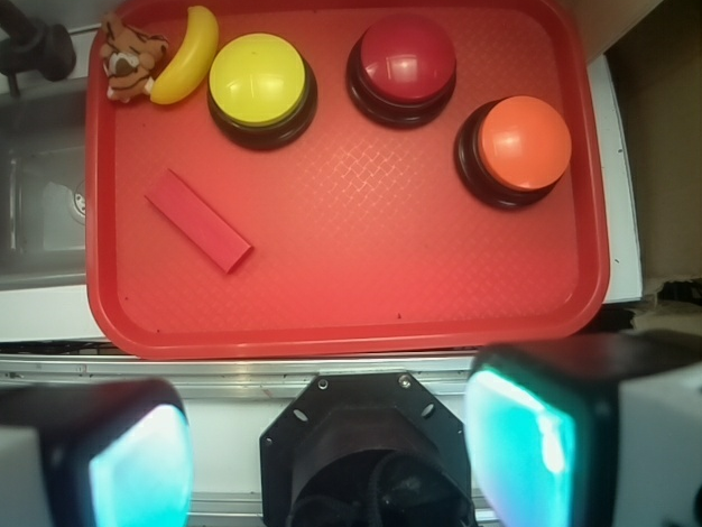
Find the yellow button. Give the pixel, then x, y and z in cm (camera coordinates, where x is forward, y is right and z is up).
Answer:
(257, 75), at (25.7, -6.6, 13.3)

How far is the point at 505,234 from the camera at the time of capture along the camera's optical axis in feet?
0.985

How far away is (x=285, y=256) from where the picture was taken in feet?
0.946

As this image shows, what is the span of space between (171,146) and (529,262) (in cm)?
30.4

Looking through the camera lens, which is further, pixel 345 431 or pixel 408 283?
pixel 408 283

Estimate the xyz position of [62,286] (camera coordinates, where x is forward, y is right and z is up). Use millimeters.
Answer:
(280, -236, -18)

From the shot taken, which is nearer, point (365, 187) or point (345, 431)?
point (345, 431)

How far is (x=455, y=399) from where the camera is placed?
0.283 m

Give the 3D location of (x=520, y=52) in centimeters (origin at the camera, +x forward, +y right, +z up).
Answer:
(31.4, 14.7, 18.2)

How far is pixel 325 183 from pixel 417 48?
11.8cm

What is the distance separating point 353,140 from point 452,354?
0.608ft

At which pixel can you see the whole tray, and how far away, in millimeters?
(350, 323), 289 millimeters

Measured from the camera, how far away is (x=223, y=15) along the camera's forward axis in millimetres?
299

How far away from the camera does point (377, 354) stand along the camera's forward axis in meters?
0.284

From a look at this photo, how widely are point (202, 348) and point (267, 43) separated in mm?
230

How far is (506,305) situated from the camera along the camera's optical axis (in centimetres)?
29.6

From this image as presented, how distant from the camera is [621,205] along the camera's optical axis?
1.038 feet

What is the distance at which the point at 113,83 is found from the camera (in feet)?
0.882
